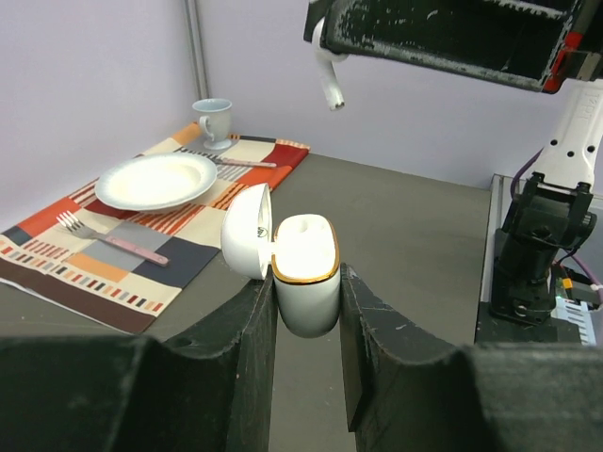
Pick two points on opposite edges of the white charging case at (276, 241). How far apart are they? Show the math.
Actual size ≈ 5.2 cm
Endpoints: (236, 198), (338, 307)
Size in pixels = √((338 − 236)² + (307 − 198)²) = 149 px
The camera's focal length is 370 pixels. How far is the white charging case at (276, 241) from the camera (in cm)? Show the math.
Depth = focal length × actual size ÷ size in pixels = 370 × 5.2 ÷ 149 = 12.9 cm
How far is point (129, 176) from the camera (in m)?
0.68
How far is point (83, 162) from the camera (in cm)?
70.8
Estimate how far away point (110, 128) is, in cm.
74.4
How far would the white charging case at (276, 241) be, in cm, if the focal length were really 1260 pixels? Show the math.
Depth = focal length × actual size ÷ size in pixels = 1260 × 5.2 ÷ 149 = 44.0 cm
